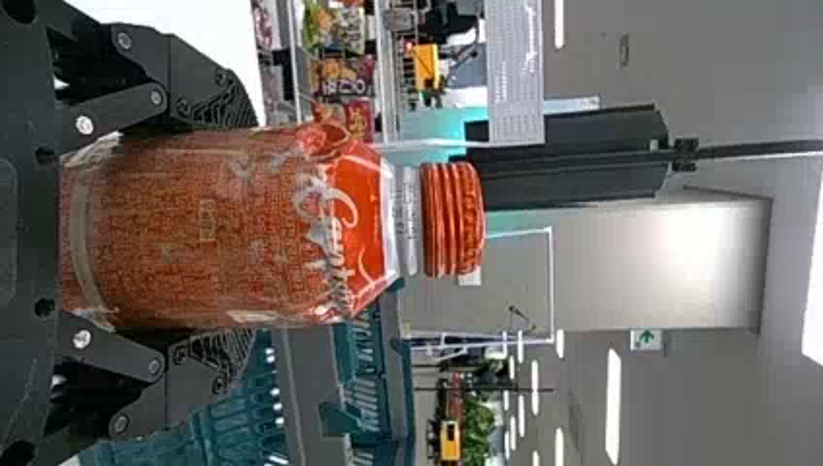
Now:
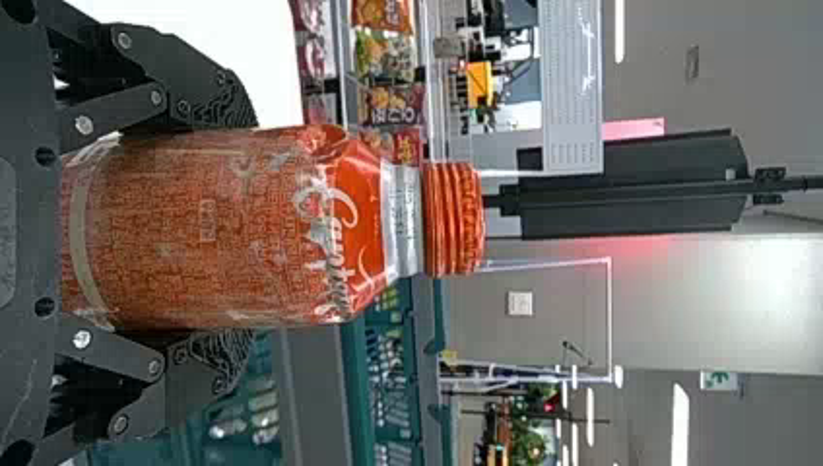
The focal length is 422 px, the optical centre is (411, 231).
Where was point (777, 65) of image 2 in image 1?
[694, 52]
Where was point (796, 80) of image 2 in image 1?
[709, 66]
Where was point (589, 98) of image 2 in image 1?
[530, 72]
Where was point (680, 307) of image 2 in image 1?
[613, 272]
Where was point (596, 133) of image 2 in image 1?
[537, 107]
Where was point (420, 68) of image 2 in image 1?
[370, 41]
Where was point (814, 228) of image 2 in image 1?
[722, 198]
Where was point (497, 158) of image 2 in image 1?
[446, 130]
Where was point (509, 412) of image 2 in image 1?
[460, 387]
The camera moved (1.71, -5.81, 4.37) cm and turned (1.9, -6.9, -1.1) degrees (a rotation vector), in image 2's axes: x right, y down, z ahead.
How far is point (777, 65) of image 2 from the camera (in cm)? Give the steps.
Match in image 1: (694, 52)
Lens distortion: small
Corrected for the turn = (694, 52) rotated by (-1.9, 6.9, 1.1) degrees = (773, 58)
Disparity in y = 58 - 65 = -7 px, too small to triangulate
Estimated depth: about 256.6 cm
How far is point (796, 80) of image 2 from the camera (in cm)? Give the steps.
Match in image 1: (709, 66)
Lens distortion: small
Corrected for the turn = (709, 66) rotated by (-1.9, 6.9, 1.1) degrees = (791, 73)
Disparity in y = 73 - 80 = -7 px, too small to triangulate
Estimated depth: about 240.3 cm
